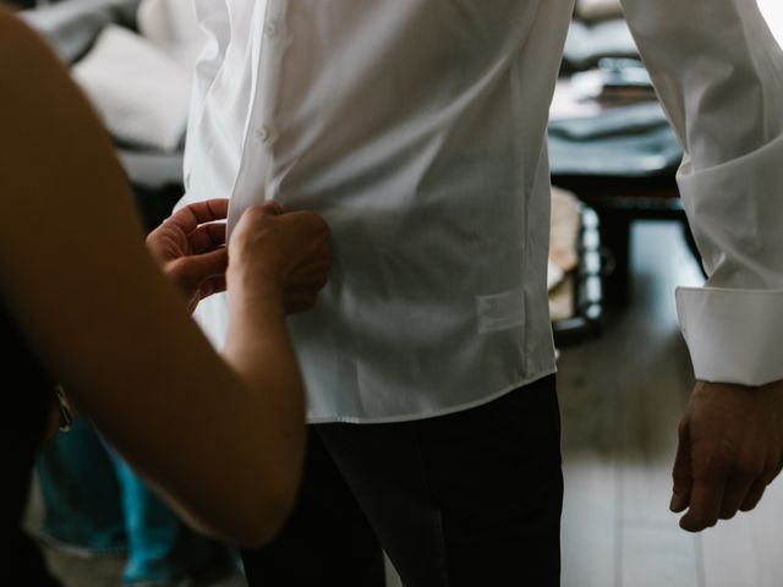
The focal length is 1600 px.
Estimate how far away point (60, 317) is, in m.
1.27
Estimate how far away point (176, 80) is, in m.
4.27
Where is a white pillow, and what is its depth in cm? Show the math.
Pixel: (136, 89)
Opposite edges: (97, 40), (179, 144)
Span in pixels = √((179 - 97)² + (144 - 40)²) = 132 px
Real span ≈ 34.0 cm
Depth = focal length × real span / span in pixels = 1600 × 34.0 / 132 = 412.1 cm
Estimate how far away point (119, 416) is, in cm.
129.6
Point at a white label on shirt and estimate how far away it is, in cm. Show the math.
Pixel: (500, 311)
Opposite edges: (478, 319), (524, 302)
Span in pixels = √((524 - 478)² + (319 - 302)²) = 49 px
Real span ≈ 5.2 cm
Depth = focal length × real span / span in pixels = 1600 × 5.2 / 49 = 169.8 cm
